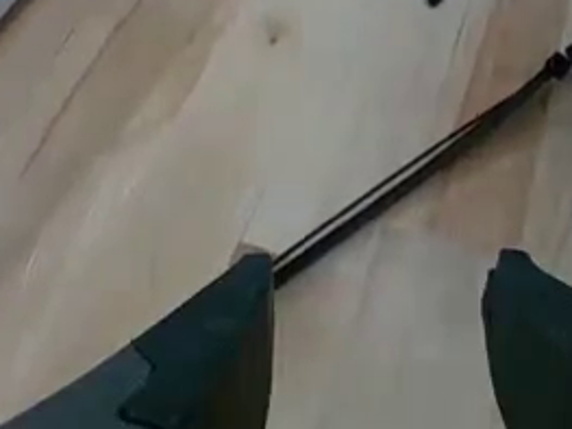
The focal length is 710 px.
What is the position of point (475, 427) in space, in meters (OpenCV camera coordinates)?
(0.052, 0.058, 0.196)

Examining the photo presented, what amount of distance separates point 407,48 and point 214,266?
11.7cm

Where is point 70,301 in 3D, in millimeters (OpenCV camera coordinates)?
(-69, 27, 230)

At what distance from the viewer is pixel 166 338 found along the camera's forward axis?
3.04 inches

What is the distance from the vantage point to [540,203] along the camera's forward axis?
0.758 feet

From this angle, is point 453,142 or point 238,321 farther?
point 453,142

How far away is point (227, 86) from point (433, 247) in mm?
104

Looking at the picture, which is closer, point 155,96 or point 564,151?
point 564,151

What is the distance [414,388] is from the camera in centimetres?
20.4

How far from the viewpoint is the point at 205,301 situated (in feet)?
0.29

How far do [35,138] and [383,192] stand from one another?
13.4cm

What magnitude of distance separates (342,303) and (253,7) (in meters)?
0.14

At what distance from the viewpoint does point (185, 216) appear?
24.3 cm

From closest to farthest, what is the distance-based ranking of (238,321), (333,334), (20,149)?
(238,321) → (333,334) → (20,149)

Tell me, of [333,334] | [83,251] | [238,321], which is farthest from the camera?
[83,251]

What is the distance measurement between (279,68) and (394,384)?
0.13m

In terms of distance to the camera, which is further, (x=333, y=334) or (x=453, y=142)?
(x=453, y=142)

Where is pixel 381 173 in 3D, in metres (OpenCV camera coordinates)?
(0.033, -0.015, 0.244)

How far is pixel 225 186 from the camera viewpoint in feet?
0.81

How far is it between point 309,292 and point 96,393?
0.524ft

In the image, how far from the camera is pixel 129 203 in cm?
24.9

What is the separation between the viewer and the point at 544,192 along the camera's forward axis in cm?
23.3

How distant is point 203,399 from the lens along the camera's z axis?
0.213 ft
